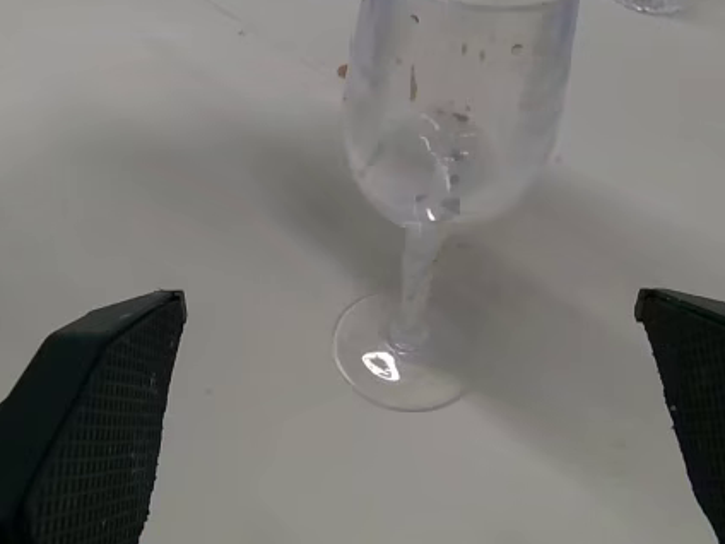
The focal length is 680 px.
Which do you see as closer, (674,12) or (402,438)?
(402,438)

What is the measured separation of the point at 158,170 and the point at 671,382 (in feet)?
1.060

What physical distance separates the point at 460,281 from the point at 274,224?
0.324 feet

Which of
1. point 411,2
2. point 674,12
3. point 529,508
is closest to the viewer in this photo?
point 411,2

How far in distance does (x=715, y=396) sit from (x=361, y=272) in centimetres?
24.6

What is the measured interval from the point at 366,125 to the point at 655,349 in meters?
0.125

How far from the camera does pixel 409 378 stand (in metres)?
0.288

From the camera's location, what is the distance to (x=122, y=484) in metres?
0.077

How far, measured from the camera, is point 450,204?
0.690 feet

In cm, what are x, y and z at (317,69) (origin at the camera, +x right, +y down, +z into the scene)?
(-3.0, -13.5, 44.4)

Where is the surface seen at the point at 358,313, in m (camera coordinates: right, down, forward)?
(-0.002, 0.019, 0.309)

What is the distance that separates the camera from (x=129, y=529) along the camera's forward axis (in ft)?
0.256

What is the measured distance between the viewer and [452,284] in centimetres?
32.2

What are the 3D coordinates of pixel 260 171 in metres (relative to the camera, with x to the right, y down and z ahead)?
(-0.057, -0.056, 0.372)

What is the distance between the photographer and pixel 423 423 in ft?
0.902

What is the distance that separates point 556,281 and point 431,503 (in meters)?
0.128

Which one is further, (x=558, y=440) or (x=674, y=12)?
(x=674, y=12)

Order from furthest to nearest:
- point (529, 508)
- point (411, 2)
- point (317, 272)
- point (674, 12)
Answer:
1. point (674, 12)
2. point (317, 272)
3. point (529, 508)
4. point (411, 2)

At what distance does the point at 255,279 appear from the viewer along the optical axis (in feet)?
1.054

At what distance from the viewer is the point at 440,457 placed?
0.266 meters

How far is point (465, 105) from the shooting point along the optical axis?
18.8 cm

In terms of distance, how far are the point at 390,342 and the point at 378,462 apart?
5.6cm

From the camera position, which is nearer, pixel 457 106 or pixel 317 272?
pixel 457 106
